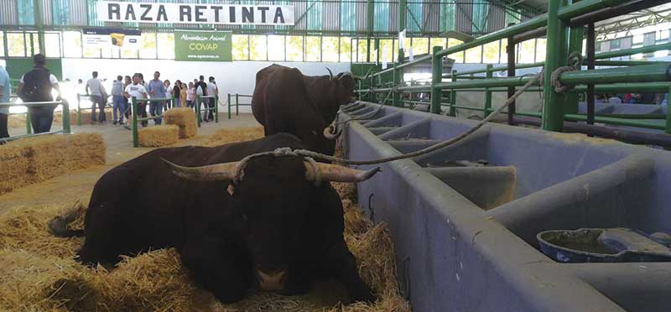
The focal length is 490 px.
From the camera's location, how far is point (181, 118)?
13367 mm

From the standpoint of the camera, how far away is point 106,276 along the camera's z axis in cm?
293

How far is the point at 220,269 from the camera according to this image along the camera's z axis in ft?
9.51

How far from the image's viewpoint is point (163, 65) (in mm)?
27203

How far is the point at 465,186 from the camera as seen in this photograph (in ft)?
9.08

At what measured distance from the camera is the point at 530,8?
28.4 metres

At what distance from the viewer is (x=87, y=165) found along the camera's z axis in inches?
332

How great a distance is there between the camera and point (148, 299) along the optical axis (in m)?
2.85

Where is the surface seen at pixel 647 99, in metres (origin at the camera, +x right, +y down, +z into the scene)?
(5.88, -1.07, 9.34)

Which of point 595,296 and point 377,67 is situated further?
point 377,67

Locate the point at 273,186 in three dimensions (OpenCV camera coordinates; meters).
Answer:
(-0.32, 0.16, 2.57)

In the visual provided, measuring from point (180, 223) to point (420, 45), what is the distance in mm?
26550

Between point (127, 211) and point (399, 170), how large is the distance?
7.41 feet

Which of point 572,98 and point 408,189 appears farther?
point 572,98

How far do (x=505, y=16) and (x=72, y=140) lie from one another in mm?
26108

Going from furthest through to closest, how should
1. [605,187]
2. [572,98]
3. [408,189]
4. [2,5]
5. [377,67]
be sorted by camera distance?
[2,5] → [377,67] → [572,98] → [408,189] → [605,187]

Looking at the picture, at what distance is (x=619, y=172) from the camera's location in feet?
6.36

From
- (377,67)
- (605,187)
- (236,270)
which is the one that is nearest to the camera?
(605,187)

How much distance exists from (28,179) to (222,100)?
2237 cm

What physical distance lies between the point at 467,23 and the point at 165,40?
670 inches

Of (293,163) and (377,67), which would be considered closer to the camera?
(293,163)

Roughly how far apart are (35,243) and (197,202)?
158 cm

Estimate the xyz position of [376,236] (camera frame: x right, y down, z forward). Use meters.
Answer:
(0.25, 0.49, 2.99)
